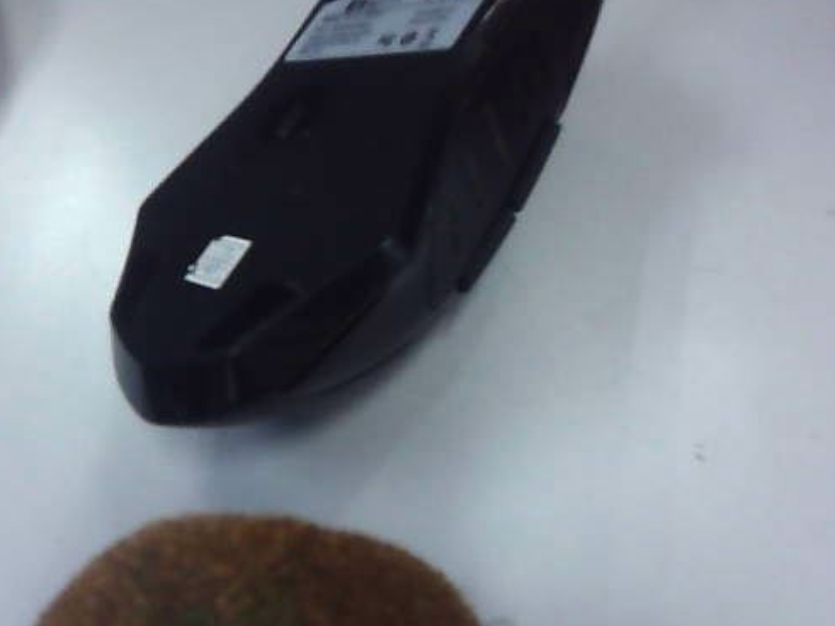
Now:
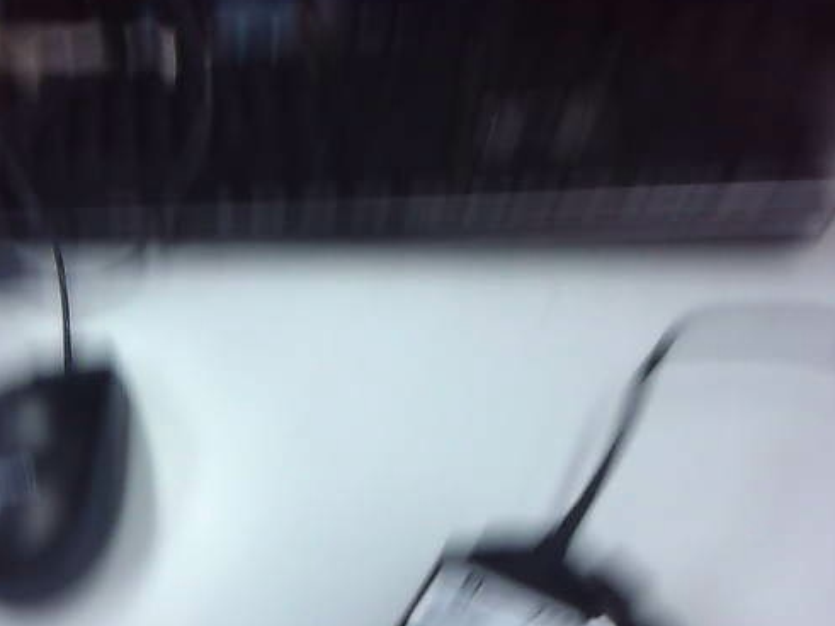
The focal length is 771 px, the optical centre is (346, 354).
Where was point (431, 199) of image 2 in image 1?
out of view
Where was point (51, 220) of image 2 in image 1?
out of view
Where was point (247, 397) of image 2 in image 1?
out of view
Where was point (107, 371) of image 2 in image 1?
out of view
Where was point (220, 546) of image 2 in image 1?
[85, 77]
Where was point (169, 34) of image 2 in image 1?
out of view
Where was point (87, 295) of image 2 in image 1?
out of view
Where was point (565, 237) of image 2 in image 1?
out of view
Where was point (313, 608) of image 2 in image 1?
[197, 119]
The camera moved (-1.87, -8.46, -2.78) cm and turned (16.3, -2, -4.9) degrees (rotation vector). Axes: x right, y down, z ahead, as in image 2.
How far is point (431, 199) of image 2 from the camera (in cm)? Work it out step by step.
In image 1: out of view, so can't triangulate
Depth by eye ≈ 34.1 cm
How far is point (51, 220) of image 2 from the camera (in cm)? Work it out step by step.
In image 1: out of view, so can't triangulate
Depth by eye ≈ 37.9 cm
